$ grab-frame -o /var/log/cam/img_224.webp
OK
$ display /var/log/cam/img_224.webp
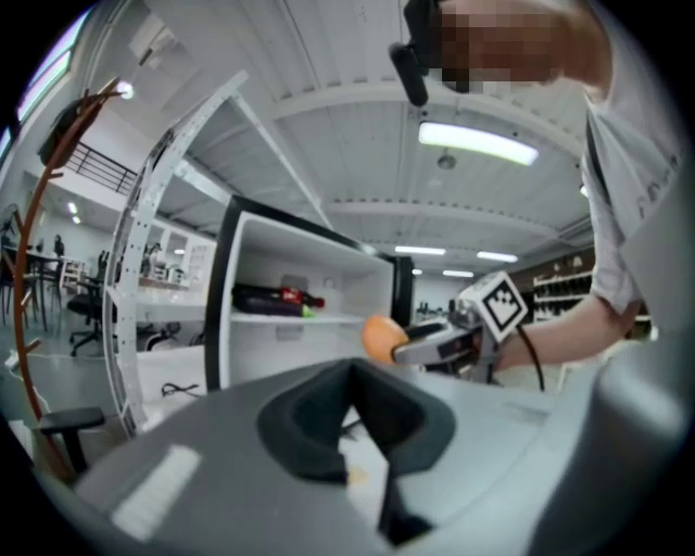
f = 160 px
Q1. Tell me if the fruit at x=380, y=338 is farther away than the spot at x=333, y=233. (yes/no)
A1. No

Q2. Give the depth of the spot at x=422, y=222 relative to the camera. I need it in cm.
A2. 324.5

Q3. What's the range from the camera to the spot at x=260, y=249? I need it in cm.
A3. 36.0

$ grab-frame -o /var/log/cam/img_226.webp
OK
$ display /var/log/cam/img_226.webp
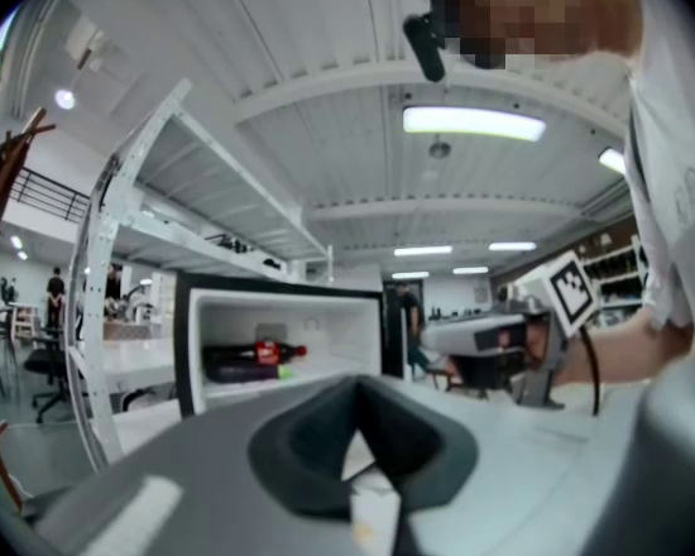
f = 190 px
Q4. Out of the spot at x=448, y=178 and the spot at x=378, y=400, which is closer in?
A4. spot at x=378, y=400

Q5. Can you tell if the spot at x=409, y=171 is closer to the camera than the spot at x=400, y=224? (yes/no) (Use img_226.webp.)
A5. Yes

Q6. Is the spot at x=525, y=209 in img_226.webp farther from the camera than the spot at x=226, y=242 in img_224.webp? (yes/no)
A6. Yes

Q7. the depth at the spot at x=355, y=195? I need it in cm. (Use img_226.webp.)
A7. 266.9

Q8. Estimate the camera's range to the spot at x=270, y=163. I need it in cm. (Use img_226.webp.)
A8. 182.0

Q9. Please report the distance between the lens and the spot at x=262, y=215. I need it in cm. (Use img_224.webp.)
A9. 22.9

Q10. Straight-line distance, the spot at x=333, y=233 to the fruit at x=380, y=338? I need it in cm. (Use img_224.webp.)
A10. 21.4

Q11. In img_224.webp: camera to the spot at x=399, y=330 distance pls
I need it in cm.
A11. 21.9

